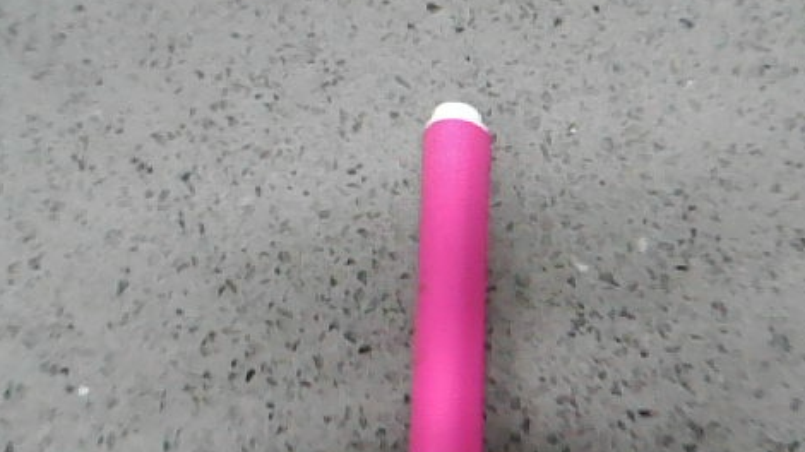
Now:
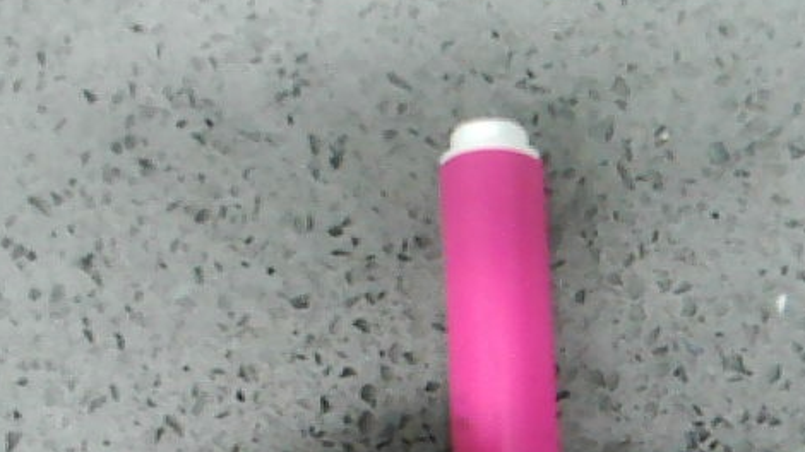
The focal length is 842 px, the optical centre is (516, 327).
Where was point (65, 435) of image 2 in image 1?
[161, 283]
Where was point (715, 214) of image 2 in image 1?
[600, 180]
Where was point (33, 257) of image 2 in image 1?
[152, 169]
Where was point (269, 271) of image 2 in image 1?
[305, 191]
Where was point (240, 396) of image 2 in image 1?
[278, 268]
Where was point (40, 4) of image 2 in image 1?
[174, 13]
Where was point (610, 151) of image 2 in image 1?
[535, 135]
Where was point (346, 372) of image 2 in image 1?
[349, 259]
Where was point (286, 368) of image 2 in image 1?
[310, 253]
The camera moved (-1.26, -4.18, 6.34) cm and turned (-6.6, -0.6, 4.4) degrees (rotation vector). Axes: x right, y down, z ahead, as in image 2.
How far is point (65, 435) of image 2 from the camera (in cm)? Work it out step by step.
Same point in image 1: (161, 283)
Lens distortion: small
With the camera's turn undone = (161, 283) rotated by (6.6, 0.6, -4.4) degrees = (161, 213)
Shift in y = 213 - 435 = -222 px
Pixels from centre = 213 - 327 = -114 px
Depth = (focal length × move down - pixels from centre × move ahead) / shift = (842 × (-4.18) - (-114) × 6.34) / (-222) = (-3519.56 - (-722.76)) / (-222) = -2796.8 / (-222) = 12.6 cm
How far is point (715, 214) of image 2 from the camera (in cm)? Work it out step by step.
Same point in image 1: (600, 180)
Lens distortion: small
With the camera's turn undone = (600, 180) rotated by (6.6, 0.6, -4.4) degrees = (596, 71)
Shift in y = 71 - 214 = -143 px
Pixels from centre = 71 - 327 = -256 px
Depth = (focal length × move down - pixels from centre × move ahead) / shift = (842 × (-4.18) - (-256) × 6.34) / (-143) = (-3519.56 - (-1623.04)) / (-143) = -1896.52 / (-143) = 13.3 cm
